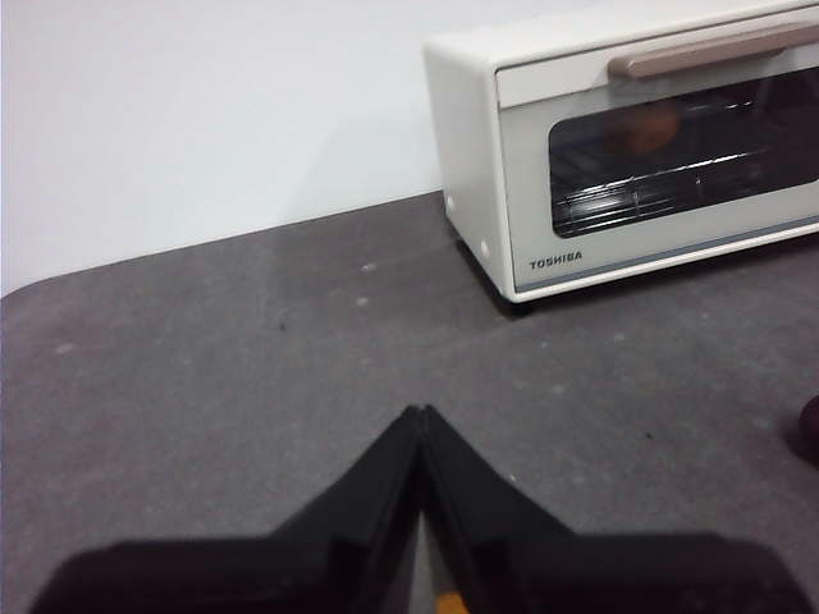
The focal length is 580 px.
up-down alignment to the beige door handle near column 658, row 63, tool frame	up by 0.086 m
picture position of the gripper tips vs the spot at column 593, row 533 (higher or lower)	higher
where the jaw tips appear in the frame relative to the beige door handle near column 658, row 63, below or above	below
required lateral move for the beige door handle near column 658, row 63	right
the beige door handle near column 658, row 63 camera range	0.356 m
